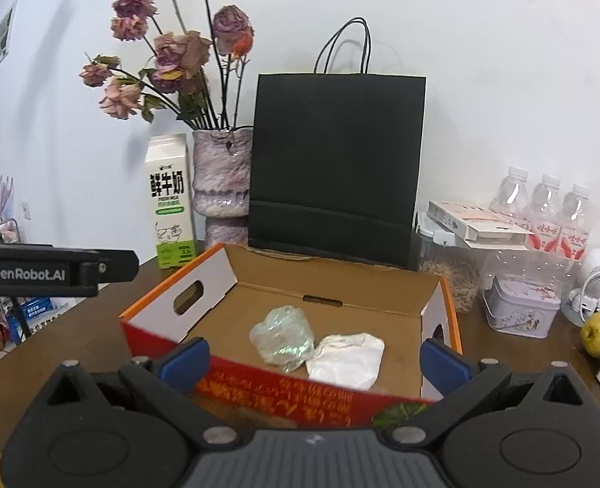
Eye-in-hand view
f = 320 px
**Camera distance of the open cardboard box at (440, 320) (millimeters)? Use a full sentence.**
The distance from the camera to the open cardboard box at (440, 320) is 342 millimeters.

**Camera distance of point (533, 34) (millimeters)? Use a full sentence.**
The distance from the camera to point (533, 34) is 337 millimeters.

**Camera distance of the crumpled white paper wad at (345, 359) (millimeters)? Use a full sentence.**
The distance from the camera to the crumpled white paper wad at (345, 359) is 336 millimeters.

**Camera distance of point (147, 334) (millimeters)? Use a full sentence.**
The distance from the camera to point (147, 334) is 274 millimeters.

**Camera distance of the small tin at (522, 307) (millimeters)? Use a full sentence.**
The distance from the camera to the small tin at (522, 307) is 367 millimeters.

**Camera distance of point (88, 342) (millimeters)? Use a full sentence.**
The distance from the camera to point (88, 342) is 350 millimeters.

